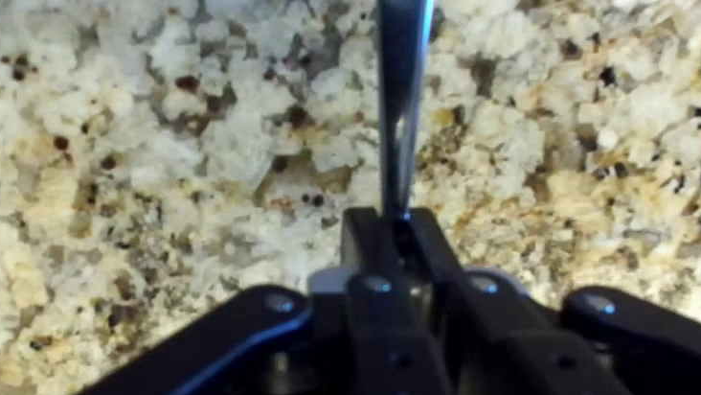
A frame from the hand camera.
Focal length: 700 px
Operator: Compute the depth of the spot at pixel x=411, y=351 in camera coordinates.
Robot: 10.2 cm.
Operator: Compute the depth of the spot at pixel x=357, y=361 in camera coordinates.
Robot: 9.9 cm.
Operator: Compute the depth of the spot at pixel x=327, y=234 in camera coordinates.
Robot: 22.4 cm.
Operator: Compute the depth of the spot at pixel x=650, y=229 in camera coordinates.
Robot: 24.8 cm.
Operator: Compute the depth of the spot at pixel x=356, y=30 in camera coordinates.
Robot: 20.5 cm.
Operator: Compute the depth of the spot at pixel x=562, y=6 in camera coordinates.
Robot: 21.5 cm.
